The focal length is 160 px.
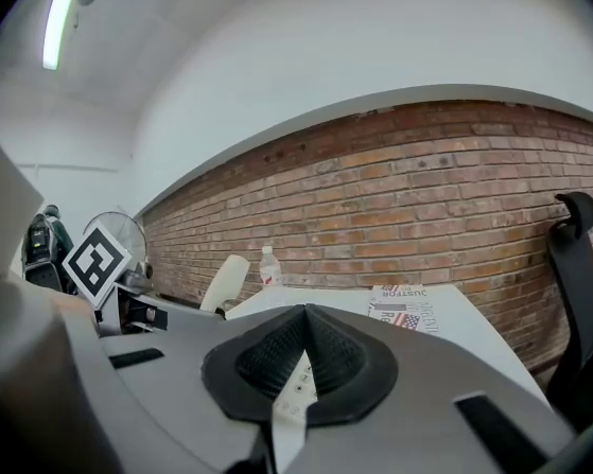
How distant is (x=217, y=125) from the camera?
66.4cm

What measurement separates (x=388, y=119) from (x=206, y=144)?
2.873 ft

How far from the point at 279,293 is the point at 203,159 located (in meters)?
0.78

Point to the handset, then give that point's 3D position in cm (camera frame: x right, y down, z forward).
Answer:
[224,280], at (-9.0, 5.5, 18.9)

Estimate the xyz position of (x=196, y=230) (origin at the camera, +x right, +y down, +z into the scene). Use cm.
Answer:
(-73.3, -4.0, 108.1)

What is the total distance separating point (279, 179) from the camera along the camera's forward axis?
0.71 meters

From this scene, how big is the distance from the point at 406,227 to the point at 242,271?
555mm

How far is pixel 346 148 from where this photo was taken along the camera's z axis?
0.56 metres

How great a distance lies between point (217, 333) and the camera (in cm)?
7.1

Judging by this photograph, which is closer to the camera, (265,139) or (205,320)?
(205,320)

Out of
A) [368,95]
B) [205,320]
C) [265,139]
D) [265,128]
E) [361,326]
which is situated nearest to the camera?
[361,326]

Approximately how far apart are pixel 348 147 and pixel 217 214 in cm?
82.1

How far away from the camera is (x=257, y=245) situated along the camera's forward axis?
0.82 metres

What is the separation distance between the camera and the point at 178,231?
4.043 ft

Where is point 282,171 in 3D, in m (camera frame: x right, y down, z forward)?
(-0.065, -0.302, 0.700)

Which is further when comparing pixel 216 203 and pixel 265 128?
pixel 216 203

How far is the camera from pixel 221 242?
95.4 cm

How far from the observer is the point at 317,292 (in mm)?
657
